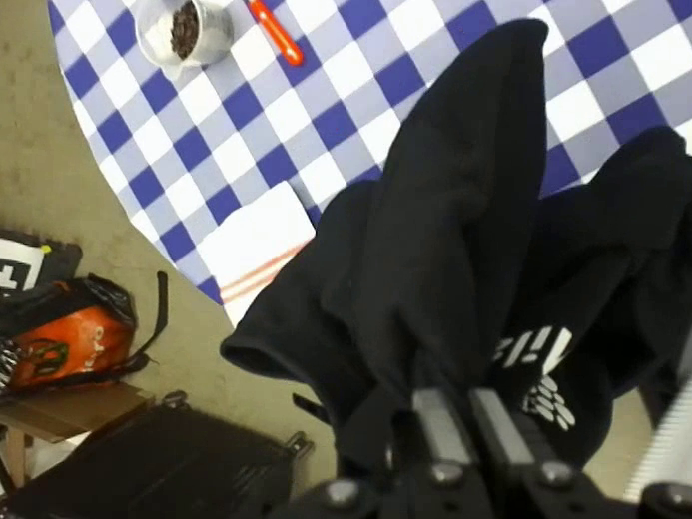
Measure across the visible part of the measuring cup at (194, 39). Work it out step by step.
Real size ~ 10.5 cm
Endpoints: (138, 39), (232, 39)
Size in the image = 232 - 138 = 94 px
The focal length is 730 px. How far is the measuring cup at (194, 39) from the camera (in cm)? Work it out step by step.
Depth = focal length * real size / size in the image = 730 * 10.5 / 94 = 81.5 cm
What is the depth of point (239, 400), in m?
1.873
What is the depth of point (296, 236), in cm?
83.0
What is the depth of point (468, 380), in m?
0.173
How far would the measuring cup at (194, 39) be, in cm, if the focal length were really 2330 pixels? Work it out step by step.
Depth = focal length * real size / size in the image = 2330 * 10.5 / 94 = 260.3 cm
